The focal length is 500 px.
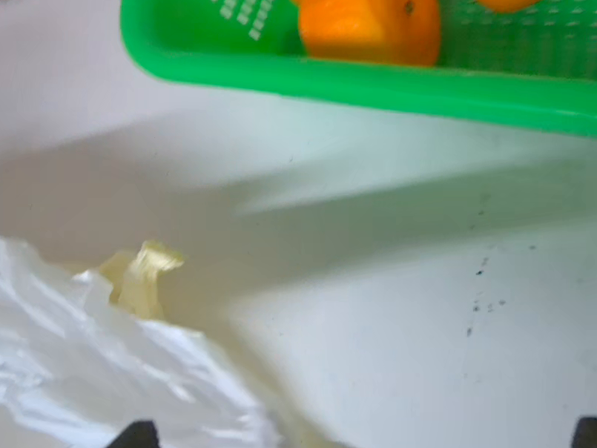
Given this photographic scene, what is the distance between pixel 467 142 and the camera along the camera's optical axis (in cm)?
25.4

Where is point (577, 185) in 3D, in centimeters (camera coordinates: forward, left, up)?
(21.8, -13.1, 1.7)

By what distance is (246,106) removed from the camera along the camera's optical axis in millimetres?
354

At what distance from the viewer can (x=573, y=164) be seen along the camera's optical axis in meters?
0.221

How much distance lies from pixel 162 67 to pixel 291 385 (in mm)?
168

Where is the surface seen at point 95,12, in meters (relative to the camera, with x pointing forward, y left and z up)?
(0.507, 0.199, 0.199)

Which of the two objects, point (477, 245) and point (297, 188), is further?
point (297, 188)

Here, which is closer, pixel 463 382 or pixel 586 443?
pixel 586 443

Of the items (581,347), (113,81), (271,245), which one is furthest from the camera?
(113,81)

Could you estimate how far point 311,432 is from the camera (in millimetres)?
262

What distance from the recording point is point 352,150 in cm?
29.4

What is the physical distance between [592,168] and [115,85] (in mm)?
387

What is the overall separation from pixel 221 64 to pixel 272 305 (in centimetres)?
13.1

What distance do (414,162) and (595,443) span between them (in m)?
0.192

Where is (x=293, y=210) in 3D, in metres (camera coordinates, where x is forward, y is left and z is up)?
(0.306, 0.001, 0.009)

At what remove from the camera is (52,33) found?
0.543 meters

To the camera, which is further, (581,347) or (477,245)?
(477,245)

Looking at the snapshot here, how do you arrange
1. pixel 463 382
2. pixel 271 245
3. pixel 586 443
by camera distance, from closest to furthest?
pixel 586 443 < pixel 463 382 < pixel 271 245

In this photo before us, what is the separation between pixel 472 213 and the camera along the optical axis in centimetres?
24.3

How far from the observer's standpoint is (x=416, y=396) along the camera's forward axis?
237 mm

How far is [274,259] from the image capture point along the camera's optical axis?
0.998ft

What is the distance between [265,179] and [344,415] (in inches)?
5.59

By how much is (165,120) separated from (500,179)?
26.4 centimetres
